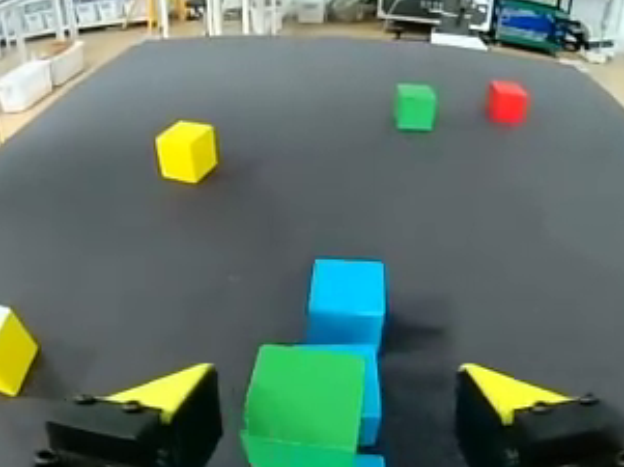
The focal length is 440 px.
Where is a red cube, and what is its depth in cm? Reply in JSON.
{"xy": [508, 100], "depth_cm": 37.6}
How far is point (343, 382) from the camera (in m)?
0.107
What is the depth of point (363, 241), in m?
0.246
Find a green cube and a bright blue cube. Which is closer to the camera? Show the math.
Green cube: at (305, 391), depth ≈ 10.4 cm
Bright blue cube: at (347, 297), depth ≈ 17.3 cm
Compare the depths: 10.4 < 17.3
Answer: green cube
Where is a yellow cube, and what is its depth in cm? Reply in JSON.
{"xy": [185, 148], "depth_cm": 27.0}
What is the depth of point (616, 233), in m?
0.261
